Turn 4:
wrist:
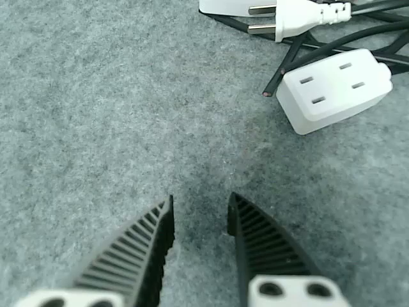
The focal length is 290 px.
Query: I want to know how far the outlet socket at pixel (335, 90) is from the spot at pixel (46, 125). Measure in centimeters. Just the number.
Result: 16.7
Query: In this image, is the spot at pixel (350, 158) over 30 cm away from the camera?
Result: Nope
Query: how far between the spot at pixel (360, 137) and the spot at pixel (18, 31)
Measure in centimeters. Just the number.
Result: 23.5
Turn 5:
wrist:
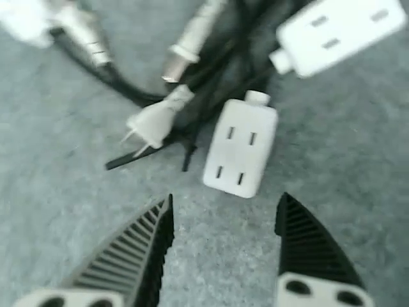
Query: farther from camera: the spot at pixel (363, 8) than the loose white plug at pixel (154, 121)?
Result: Nope
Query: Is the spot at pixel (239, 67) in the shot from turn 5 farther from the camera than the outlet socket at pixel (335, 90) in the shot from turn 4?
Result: Yep
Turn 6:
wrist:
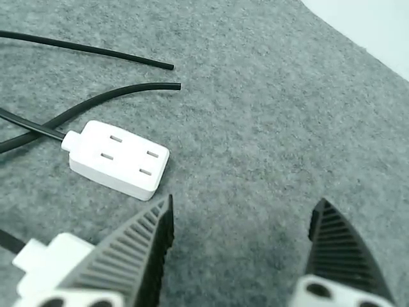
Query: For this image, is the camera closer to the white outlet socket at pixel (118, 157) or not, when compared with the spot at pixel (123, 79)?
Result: Yep
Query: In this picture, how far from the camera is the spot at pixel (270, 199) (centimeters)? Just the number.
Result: 20.2
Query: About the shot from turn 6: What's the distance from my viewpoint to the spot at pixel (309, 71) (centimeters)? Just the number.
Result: 30.1
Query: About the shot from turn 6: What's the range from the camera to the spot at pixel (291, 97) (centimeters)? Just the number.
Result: 26.8
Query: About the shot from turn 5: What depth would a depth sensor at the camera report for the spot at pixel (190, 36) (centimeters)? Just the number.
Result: 16.0
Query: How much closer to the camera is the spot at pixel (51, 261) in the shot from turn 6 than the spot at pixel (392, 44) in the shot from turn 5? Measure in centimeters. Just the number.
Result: 2.8
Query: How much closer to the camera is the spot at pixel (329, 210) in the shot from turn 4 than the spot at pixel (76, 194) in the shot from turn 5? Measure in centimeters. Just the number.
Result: 7.5
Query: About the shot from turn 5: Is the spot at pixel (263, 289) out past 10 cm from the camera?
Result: Yep
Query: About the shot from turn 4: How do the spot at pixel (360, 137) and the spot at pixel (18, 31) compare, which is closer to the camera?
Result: spot at pixel (360, 137)
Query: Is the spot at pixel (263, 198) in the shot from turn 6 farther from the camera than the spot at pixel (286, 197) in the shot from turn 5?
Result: Yep
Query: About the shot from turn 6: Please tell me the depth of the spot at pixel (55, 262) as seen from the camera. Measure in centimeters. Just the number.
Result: 11.7
